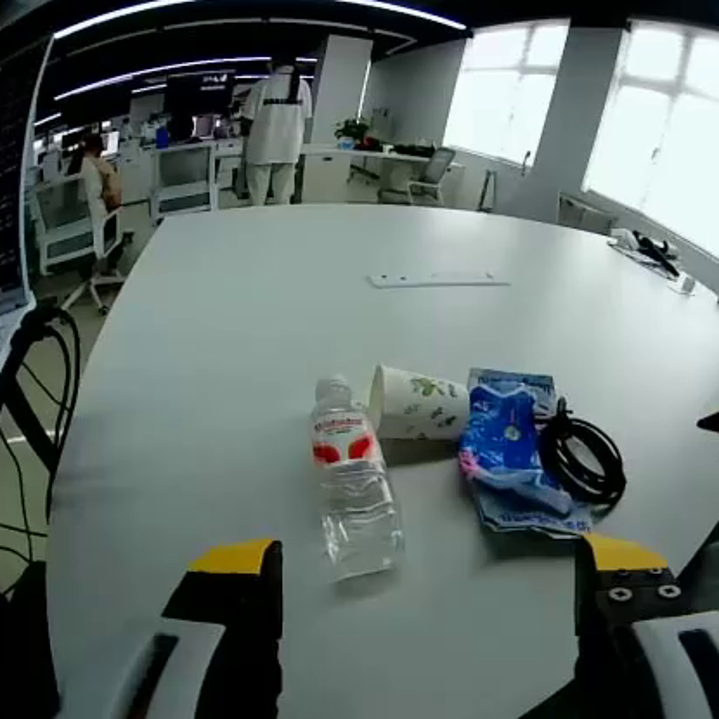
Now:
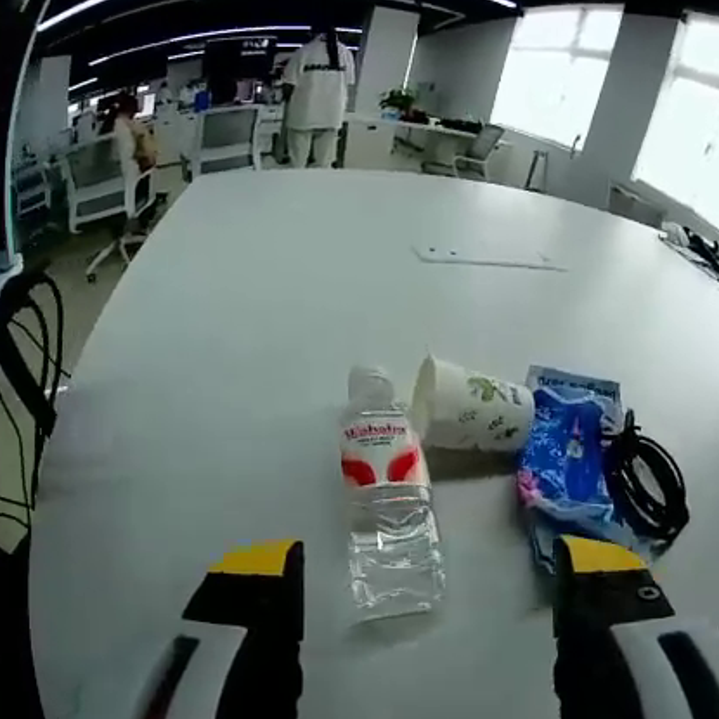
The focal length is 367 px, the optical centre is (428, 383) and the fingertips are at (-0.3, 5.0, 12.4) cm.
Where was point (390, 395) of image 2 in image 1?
[350, 398]
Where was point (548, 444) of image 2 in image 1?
[487, 430]
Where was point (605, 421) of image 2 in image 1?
[538, 408]
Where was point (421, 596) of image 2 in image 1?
[385, 557]
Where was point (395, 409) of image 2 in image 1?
[354, 408]
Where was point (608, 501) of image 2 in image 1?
[538, 468]
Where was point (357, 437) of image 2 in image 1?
[324, 429]
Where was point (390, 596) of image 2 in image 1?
[359, 558]
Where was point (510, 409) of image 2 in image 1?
[447, 401]
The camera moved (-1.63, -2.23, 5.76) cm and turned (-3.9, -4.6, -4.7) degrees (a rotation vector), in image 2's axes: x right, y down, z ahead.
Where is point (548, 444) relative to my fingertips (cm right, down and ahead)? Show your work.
Match in image 1: (487, 430)
Lens distortion: too large to triangulate
Depth ≈ 28.5 cm
Right of the camera ≈ 9.7 cm
Down from the camera ≈ 4.9 cm
From the fingertips = (right, down, depth) − fingertips = (9.7, 4.9, 28.5) − (-0.3, 5.0, 12.4) = (10.0, -0.1, 16.1) cm
Between the fingers? no
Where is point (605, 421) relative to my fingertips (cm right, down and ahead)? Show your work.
Match in image 1: (538, 408)
Lens distortion: too large to triangulate
Depth ≈ 29.0 cm
Right of the camera ≈ 15.3 cm
Down from the camera ≈ 3.3 cm
From the fingertips = (right, down, depth) − fingertips = (15.3, 3.3, 29.0) − (-0.3, 5.0, 12.4) = (15.6, -1.7, 16.6) cm
Between the fingers? no
